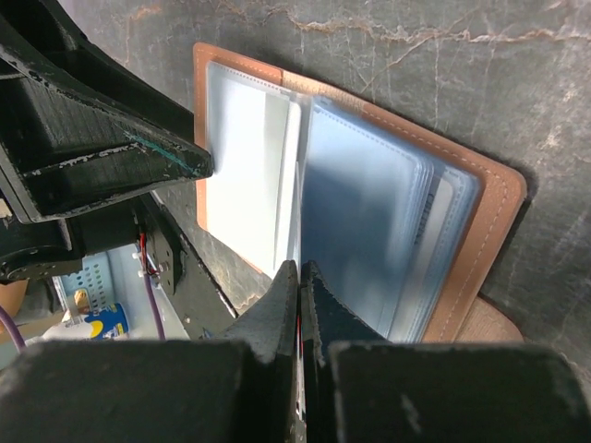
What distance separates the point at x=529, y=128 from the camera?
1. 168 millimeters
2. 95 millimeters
2
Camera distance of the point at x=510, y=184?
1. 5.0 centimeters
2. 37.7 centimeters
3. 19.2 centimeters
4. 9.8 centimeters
4
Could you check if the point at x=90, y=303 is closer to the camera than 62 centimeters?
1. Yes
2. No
2
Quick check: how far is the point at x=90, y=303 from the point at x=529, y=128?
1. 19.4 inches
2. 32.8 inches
2
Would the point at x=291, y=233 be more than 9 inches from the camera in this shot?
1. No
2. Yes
1
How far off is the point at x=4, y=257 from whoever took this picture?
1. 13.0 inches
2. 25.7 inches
1
